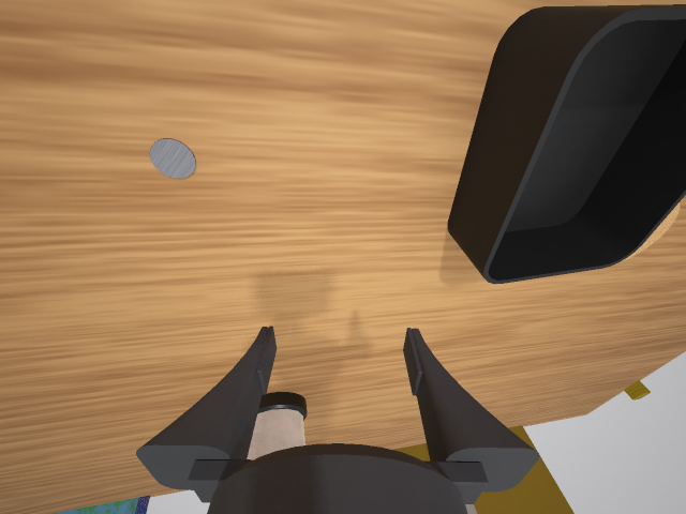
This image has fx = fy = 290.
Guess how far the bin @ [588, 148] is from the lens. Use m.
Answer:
Roughly 0.222 m from the viewpoint.
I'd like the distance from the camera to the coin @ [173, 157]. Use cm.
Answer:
The coin @ [173, 157] sits about 17.4 cm away.
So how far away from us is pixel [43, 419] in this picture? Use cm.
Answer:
Maybe 33.3 cm.
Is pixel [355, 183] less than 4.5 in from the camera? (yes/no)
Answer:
No.
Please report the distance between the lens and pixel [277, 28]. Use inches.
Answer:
Maybe 5.7 in.
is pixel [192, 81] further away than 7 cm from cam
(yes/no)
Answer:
Yes.
